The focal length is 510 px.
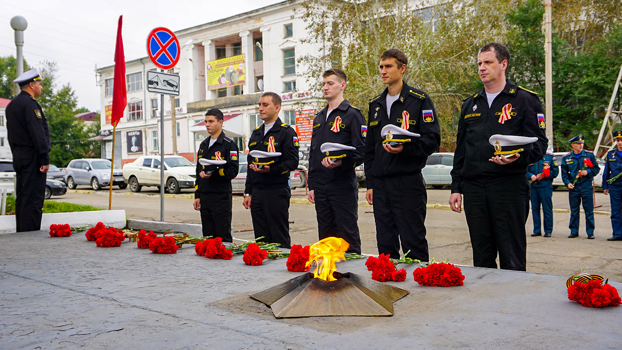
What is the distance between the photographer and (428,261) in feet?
14.2

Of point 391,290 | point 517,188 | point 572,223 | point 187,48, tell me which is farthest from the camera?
point 187,48

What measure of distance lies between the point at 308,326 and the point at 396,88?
99.6 inches

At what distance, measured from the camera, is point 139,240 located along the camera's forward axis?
17.2 ft

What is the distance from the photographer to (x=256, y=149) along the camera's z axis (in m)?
5.87

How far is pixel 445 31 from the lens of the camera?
60.3 ft

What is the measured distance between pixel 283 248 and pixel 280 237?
0.27m

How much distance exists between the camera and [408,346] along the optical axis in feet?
7.31

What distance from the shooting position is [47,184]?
1928cm

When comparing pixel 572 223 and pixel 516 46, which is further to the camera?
pixel 516 46

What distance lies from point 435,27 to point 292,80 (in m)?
19.5

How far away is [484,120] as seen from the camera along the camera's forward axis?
13.1 feet

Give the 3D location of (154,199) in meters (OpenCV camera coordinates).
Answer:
(-5.81, 0.90, 18.71)

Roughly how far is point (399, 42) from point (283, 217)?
1391cm

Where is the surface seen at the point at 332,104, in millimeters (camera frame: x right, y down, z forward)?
(221, -715, 5149)

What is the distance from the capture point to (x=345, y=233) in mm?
4842

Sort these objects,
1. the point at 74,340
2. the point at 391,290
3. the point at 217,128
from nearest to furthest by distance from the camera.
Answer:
the point at 74,340 < the point at 391,290 < the point at 217,128

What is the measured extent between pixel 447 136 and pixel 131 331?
21.5 meters

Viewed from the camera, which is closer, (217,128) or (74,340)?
(74,340)

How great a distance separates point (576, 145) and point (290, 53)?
30.5 m

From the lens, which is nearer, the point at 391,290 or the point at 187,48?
the point at 391,290

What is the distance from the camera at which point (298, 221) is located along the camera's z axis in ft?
37.3

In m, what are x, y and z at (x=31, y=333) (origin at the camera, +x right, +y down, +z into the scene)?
(-1.39, 0.79, 2.49)
